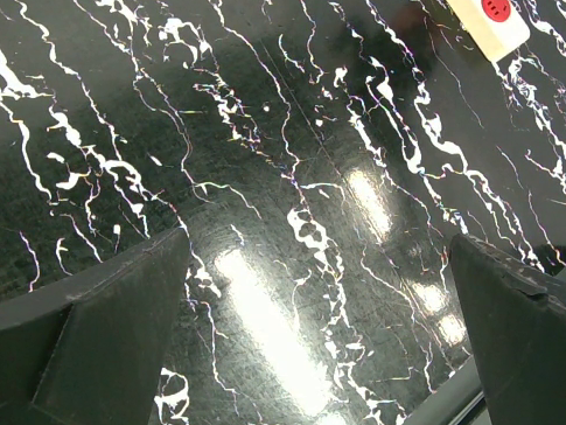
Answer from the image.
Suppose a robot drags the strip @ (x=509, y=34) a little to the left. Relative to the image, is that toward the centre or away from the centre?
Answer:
toward the centre
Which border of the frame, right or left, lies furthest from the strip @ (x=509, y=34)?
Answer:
left
